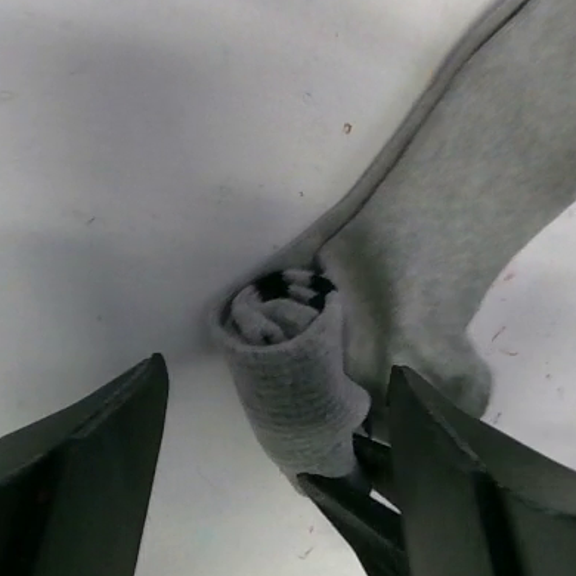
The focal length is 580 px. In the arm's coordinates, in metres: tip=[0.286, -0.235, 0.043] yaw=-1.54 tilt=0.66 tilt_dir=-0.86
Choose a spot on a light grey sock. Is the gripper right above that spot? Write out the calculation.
Light grey sock: at (525, 170)
Where the gripper would land: (258, 355)
Offset right in the picture ≈ 0.113 m
Offset up in the picture ≈ 0.034 m
Picture right, in the arm's axes = (cos(yaw), sin(yaw)) = (cos(-1.54), sin(-1.54)) = (0.031, -1.000)
Picture up, in the arm's axes = (-sin(yaw), cos(yaw)) = (1.000, 0.031)
Move = offset right * picture right + offset up * picture up = 0.113 * (0.031, -1.000) + 0.034 * (1.000, 0.031) = (0.038, -0.112) m
New position = tip + move = (0.286, -0.235) + (0.038, -0.112) = (0.324, -0.347) m
Distance to move = sqrt(0.038^2 + (-0.112)^2) = 0.118 m
Lined up (within 0.02 m)? 0.118 >= 0.02, so no
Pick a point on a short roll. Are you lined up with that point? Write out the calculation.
Short roll: at (291, 377)
Where the gripper would land: (258, 355)
Offset right in the picture ≈ 0.008 m
Offset up in the picture ≈ -0.006 m
Picture right, in the arm's axes = (cos(yaw), sin(yaw)) = (cos(-1.54), sin(-1.54)) = (0.031, -1.000)
Picture up, in the arm's axes = (-sin(yaw), cos(yaw)) = (1.000, 0.031)
Move = offset right * picture right + offset up * picture up = 0.008 * (0.031, -1.000) + (-0.006) * (1.000, 0.031) = (-0.006, -0.008) m
New position = tip + move = (0.286, -0.235) + (-0.006, -0.008) = (0.280, -0.243) m
Distance to move = sqrt((-0.006)^2 + (-0.008)^2) = 0.010 m
Lined up (within 0.02 m)? 0.010 < 0.02, so yes
